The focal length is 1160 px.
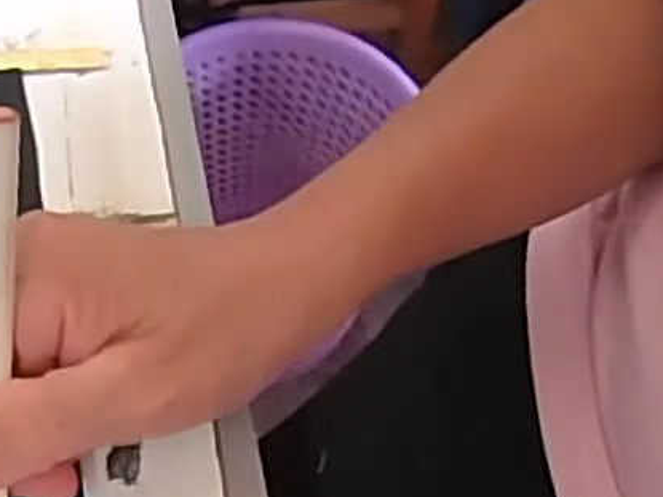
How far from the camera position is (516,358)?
52.1 centimetres

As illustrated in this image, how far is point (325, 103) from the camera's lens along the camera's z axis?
1095mm

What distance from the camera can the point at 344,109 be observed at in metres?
1.09

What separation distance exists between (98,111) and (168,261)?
113mm

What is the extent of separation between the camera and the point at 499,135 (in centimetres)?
37.7

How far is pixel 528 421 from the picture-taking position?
0.52 meters

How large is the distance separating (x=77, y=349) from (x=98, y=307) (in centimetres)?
1.2

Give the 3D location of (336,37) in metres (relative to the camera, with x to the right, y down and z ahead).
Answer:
(0.003, -0.185, 1.019)

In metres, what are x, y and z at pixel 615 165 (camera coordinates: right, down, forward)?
(0.097, -0.029, 0.416)

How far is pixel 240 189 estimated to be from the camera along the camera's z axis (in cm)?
120.2

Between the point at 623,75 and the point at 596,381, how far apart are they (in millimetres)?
120

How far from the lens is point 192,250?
12.64 inches

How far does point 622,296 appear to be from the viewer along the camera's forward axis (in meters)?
0.44

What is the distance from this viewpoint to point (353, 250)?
0.33 m

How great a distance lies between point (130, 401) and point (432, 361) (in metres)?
0.24

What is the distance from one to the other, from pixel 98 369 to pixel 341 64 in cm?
77.4

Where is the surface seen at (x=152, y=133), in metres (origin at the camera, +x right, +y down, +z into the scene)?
(-0.064, -0.041, 0.408)
